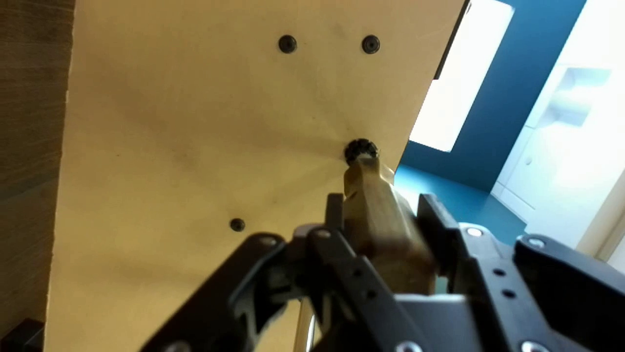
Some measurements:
How far away from the viewer does the surface at (415, 89) sit? No need to be exact. -> Around 12 inches
The surface at (31, 332) or the surface at (88, 124): which one is nearer the camera? -> The surface at (88, 124)
Less than 30 inches between the lens and the surface at (9, 73)? Return a boolean. -> False
Distance of the surface at (161, 91) from the lens? No need to be exact. -> Around 12 inches
